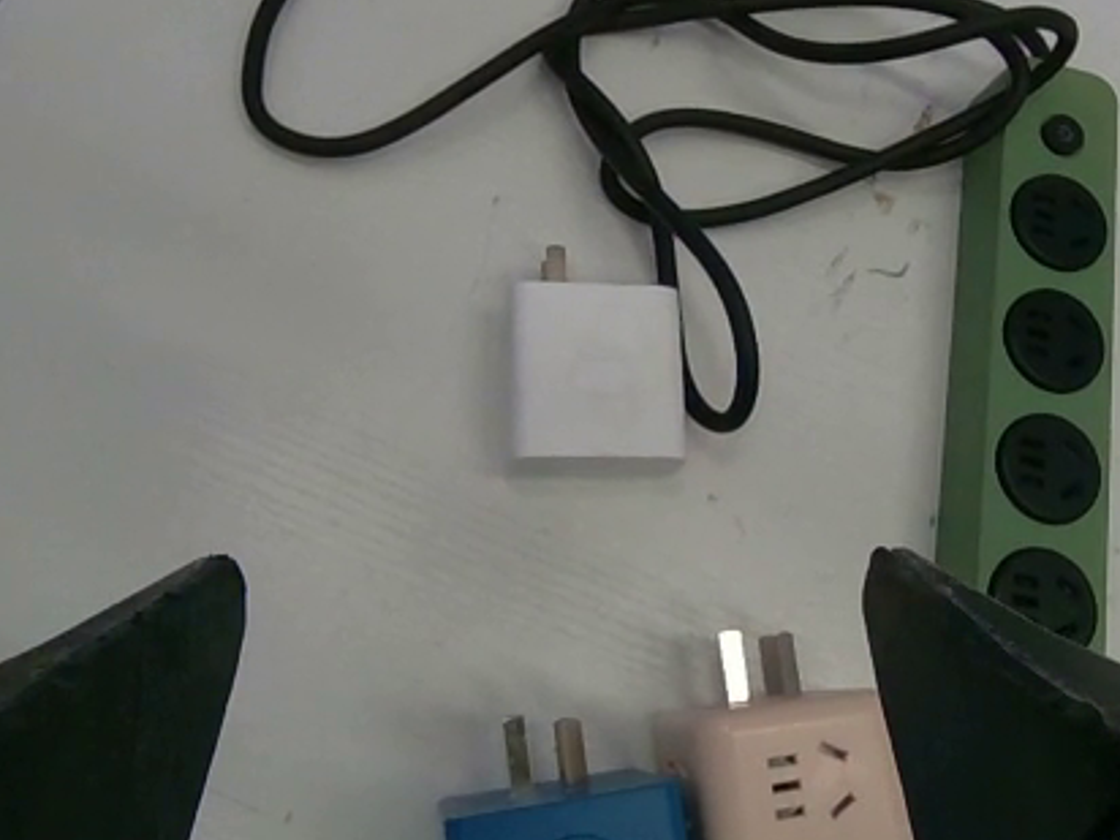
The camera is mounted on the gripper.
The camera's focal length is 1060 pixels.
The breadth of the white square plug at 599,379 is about 5 cm.
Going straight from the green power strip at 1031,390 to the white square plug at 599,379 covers 14 cm.
